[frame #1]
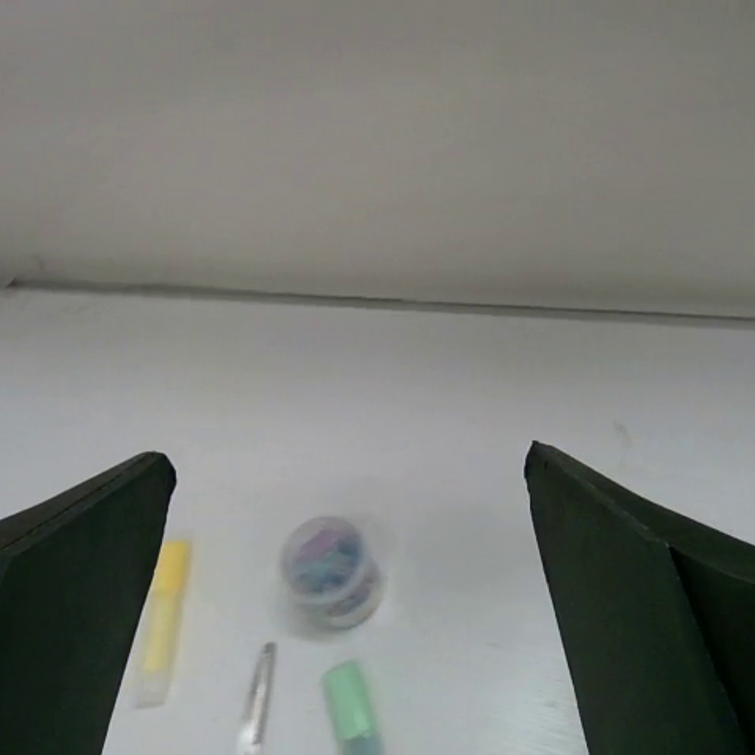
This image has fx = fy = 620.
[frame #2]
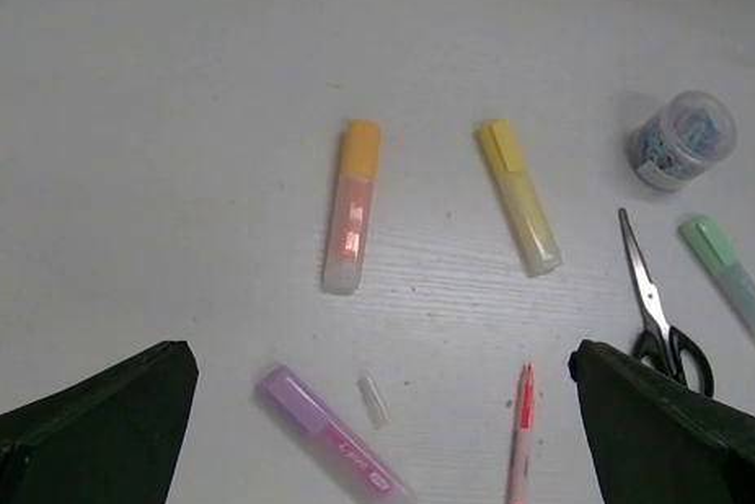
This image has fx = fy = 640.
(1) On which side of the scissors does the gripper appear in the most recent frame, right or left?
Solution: Left.
